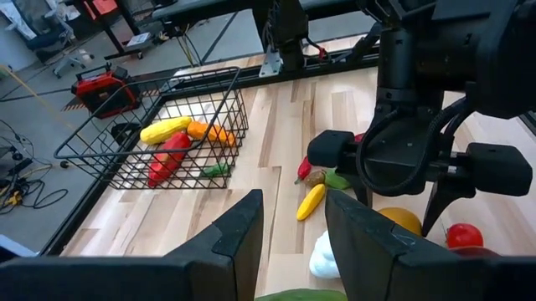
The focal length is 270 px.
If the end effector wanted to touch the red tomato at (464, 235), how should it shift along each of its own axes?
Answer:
right 19.1 centimeters / down 12.1 centimeters / forward 13.8 centimeters
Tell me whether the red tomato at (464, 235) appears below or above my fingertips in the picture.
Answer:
below
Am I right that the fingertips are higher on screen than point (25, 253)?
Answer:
yes
